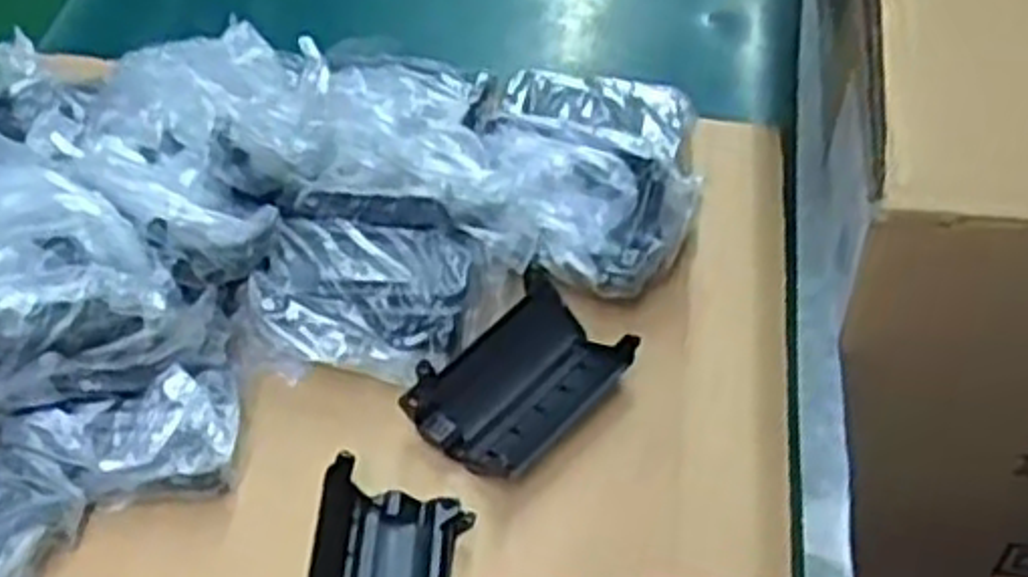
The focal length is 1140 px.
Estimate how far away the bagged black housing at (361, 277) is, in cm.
38.9
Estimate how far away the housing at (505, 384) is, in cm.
38.3
